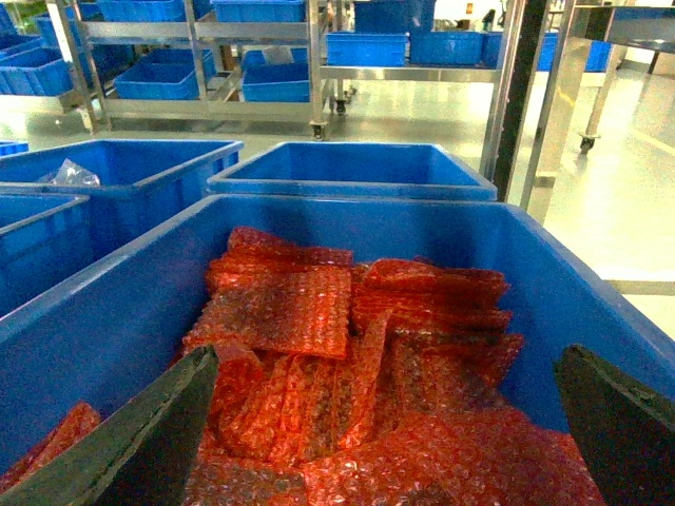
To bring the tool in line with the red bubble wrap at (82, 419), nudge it left.
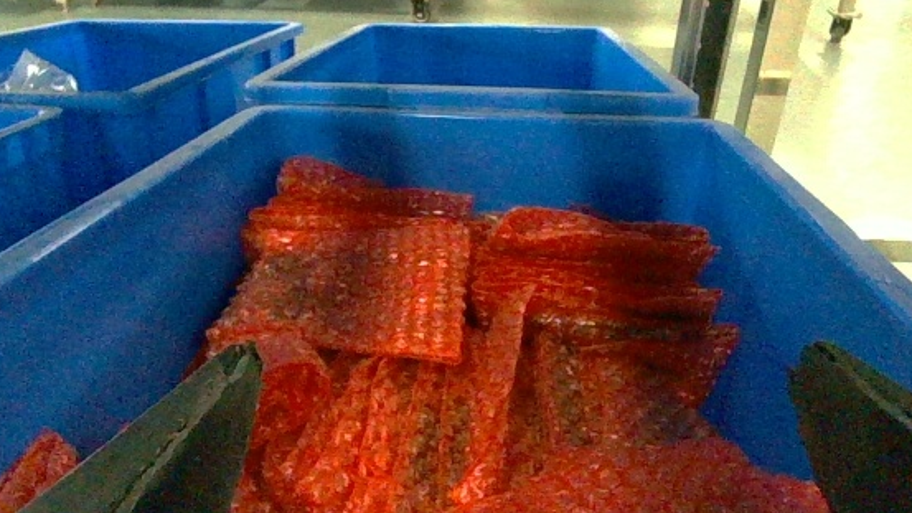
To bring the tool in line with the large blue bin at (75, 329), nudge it left.
